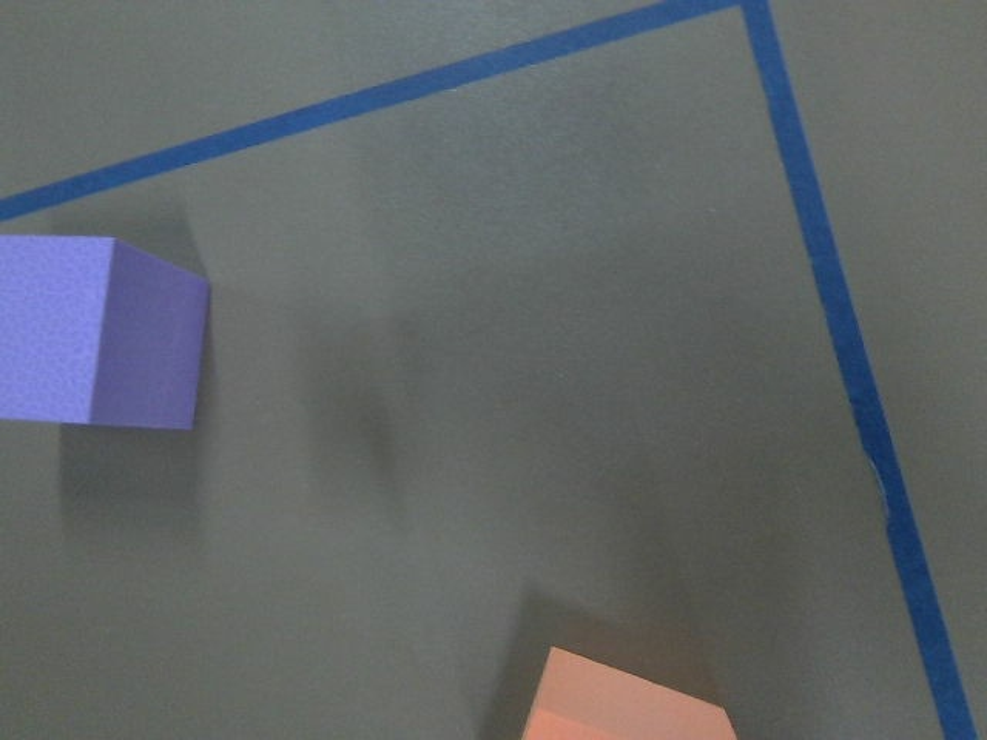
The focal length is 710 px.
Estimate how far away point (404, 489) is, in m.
0.28
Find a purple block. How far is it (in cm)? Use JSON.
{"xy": [101, 316], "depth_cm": 23.3}
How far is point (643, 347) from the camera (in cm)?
27.0
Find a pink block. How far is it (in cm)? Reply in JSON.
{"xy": [588, 700], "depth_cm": 24.8}
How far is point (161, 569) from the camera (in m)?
0.29
